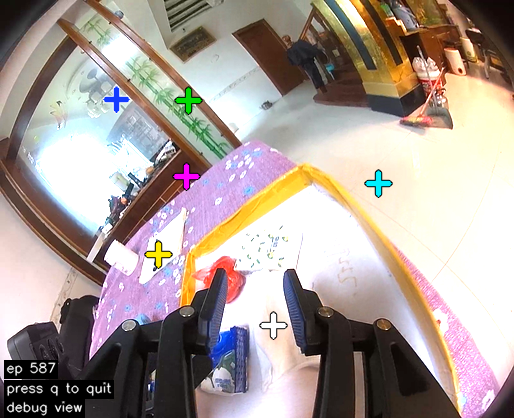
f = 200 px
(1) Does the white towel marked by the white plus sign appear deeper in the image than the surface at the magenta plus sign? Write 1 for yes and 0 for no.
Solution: 0
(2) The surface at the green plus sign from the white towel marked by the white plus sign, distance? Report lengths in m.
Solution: ~1.337 m.
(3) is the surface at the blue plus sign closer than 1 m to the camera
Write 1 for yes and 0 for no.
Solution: 0
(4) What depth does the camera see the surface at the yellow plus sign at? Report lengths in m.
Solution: ~0.495 m.
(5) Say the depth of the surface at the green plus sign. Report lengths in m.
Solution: ~1.056 m.
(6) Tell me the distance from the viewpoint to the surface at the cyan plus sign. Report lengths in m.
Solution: ~1.099 m.
